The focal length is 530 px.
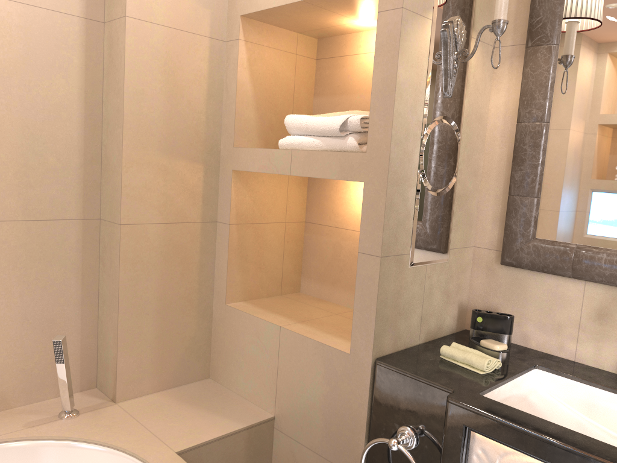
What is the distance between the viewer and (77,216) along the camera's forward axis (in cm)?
175

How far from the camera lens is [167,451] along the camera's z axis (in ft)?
4.97

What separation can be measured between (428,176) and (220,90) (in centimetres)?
83

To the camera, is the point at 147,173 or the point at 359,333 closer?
the point at 359,333

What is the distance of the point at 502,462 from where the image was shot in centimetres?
118

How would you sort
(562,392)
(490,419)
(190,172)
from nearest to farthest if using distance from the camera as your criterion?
(490,419), (562,392), (190,172)

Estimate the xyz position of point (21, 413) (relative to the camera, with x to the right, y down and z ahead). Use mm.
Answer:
(-897, 568, 1670)

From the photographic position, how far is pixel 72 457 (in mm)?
1542

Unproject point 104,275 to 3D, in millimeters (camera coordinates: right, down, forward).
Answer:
(-689, 150, 1804)

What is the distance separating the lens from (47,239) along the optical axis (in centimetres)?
170

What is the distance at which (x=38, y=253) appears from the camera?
1686 millimetres

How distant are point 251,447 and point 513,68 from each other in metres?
1.45

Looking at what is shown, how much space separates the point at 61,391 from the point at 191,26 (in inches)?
48.7

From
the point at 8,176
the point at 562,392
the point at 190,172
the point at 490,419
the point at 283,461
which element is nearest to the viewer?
the point at 490,419

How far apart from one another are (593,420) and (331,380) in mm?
700

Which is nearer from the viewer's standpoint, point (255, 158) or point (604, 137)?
point (604, 137)

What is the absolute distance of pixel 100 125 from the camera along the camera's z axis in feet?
5.80

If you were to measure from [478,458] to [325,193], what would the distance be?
1135 mm

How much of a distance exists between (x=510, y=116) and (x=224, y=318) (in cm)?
119

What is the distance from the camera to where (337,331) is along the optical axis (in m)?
1.72

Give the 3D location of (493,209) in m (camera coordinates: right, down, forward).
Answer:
(0.60, -0.07, 1.72)

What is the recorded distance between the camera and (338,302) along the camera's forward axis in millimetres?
2055

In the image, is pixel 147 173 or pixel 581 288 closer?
pixel 581 288
